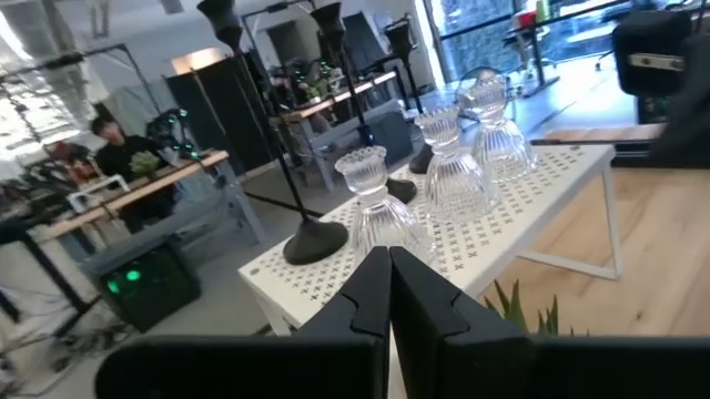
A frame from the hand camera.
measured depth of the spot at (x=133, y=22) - 14 feet.
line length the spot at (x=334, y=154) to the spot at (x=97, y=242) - 7 feet.
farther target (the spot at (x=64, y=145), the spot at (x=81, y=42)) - The spot at (x=81, y=42).
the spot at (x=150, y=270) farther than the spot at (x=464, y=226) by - 7 feet.
